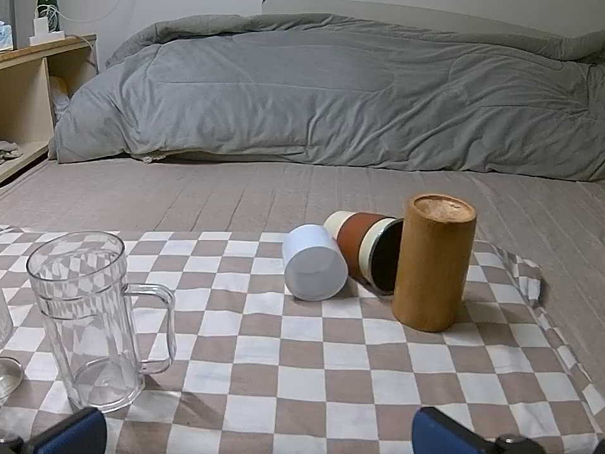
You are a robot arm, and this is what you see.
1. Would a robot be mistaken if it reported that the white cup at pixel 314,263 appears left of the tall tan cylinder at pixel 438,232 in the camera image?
no
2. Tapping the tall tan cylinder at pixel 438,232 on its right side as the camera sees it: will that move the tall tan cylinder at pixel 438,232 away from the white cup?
no
